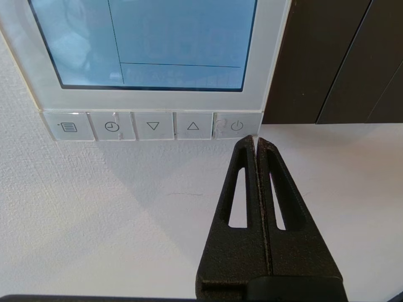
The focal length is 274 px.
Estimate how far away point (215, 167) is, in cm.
16.1
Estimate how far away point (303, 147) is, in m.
0.160
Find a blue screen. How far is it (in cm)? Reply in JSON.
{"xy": [153, 42], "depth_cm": 8.7}
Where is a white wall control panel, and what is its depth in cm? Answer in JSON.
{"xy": [148, 103], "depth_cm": 10.4}
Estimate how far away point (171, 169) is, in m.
0.157
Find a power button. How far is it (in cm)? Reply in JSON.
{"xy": [236, 125], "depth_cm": 11.5}
